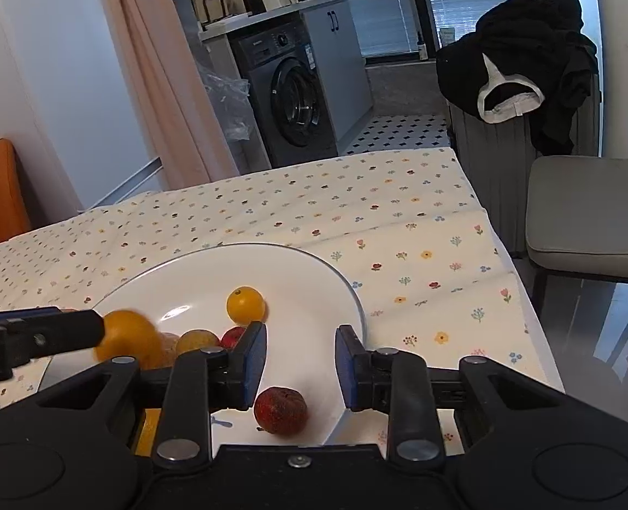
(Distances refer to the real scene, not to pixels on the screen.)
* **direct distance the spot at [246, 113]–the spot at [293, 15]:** 68.6 centimeters
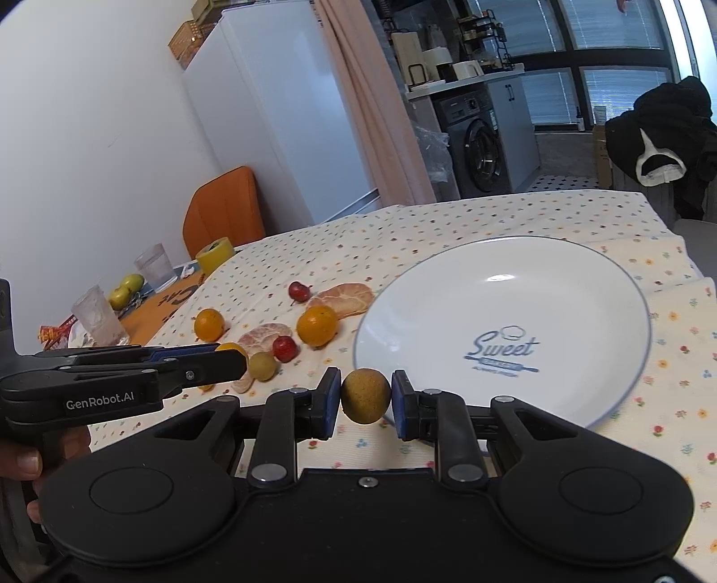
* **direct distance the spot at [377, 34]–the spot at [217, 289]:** 122.2 centimeters
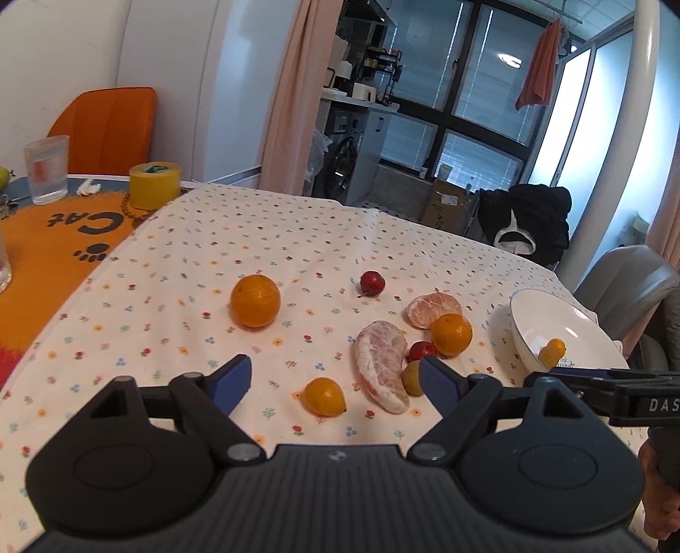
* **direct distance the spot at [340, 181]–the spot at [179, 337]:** 187.7 centimeters
